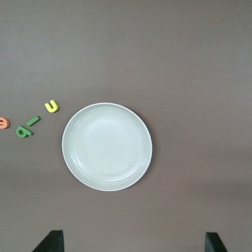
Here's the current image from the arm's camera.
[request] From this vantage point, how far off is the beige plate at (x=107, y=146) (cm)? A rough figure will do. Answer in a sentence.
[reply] The camera is 55 centimetres from the beige plate at (x=107, y=146).
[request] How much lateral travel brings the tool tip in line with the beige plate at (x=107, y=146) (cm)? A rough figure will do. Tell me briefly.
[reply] About 9 centimetres left.
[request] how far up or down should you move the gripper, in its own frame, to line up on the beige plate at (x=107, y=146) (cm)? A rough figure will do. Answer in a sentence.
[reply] Nudge it 2 centimetres up.
